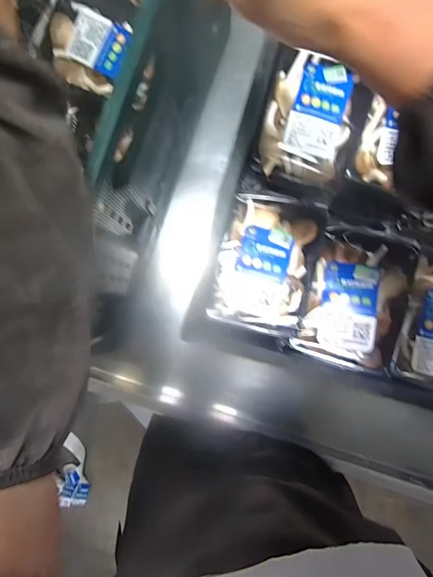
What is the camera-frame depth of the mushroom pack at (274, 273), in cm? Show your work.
Opposite edges: (292, 203), (262, 329)
Actual size across the view ~ 15.6 cm
Size in the image = sqrt((292 - 262)**2 + (329 - 203)**2) = 130 px
Focal length ~ 320 px
Distance = focal length * actual size / size in the image = 320 * 15.6 / 130 = 38.4 cm
